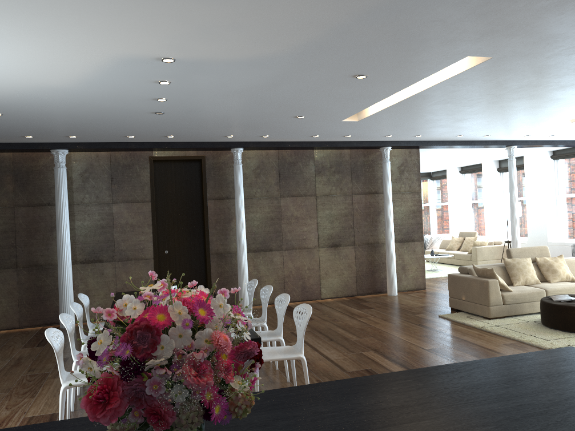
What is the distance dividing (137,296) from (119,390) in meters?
5.16

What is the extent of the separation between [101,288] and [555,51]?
7.46 metres

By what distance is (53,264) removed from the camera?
8.47 metres

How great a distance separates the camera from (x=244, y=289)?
9.03m

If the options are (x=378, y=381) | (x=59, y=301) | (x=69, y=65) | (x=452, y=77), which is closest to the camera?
(x=378, y=381)

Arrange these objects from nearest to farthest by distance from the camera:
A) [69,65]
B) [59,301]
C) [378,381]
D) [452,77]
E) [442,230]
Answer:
[378,381] → [69,65] → [452,77] → [59,301] → [442,230]

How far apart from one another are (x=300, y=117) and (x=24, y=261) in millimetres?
5164

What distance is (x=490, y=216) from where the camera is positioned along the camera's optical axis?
1501cm

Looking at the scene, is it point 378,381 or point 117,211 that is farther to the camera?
point 117,211

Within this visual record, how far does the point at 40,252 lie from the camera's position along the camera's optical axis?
842 centimetres

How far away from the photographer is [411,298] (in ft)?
31.0

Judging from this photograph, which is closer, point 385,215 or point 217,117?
point 217,117

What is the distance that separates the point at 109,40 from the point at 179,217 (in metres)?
5.74

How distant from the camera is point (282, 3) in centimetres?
323

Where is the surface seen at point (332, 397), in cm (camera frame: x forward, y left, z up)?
(194, -17, -69)

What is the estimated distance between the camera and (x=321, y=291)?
385 inches

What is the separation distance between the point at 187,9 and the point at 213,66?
1.23 m

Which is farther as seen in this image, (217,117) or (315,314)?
(315,314)

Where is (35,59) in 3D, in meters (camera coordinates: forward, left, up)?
(4.09, 2.03, 1.26)

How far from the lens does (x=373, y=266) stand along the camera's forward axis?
10079 millimetres

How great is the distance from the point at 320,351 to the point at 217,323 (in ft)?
15.8

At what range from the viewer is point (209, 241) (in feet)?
30.1

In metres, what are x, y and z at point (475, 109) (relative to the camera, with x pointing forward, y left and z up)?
(7.01, -2.60, 1.47)
